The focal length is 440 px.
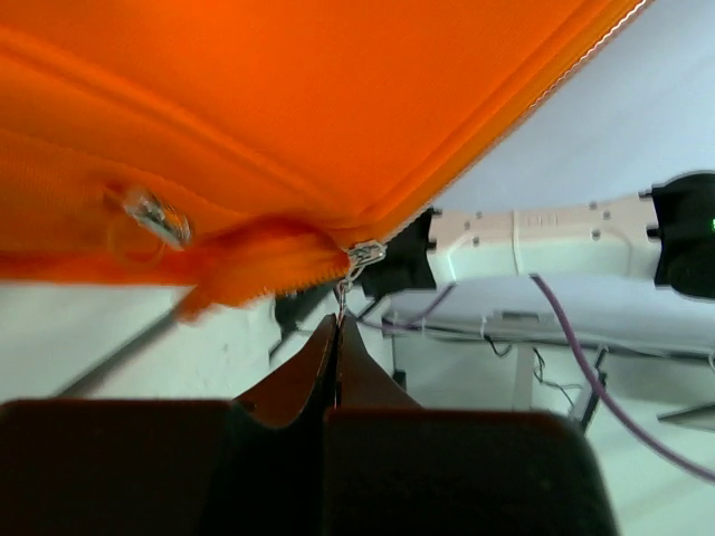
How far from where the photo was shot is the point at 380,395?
0.081 meters

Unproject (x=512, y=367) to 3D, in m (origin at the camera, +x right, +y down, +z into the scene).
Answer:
(0.330, 0.205, 0.918)

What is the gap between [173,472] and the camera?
0.099 feet

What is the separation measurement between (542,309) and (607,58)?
0.431m

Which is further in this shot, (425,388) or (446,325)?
(425,388)

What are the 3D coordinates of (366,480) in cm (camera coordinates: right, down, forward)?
(0.1, 1.4, 3.0)

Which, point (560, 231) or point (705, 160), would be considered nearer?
point (560, 231)

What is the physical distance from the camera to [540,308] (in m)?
0.816

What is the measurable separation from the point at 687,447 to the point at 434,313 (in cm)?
58.9

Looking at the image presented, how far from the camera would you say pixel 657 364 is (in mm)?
828

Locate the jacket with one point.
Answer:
(279, 101)

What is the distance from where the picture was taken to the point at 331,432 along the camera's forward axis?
0.032 m

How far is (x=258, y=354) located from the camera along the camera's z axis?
16.13 inches

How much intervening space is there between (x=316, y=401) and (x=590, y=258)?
37.7 centimetres

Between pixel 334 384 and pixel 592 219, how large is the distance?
1.201 feet

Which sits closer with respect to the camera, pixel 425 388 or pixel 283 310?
pixel 283 310

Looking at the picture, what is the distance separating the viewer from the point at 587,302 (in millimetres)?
797

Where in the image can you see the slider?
(363, 255)

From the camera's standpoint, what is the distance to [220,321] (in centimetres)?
35.0
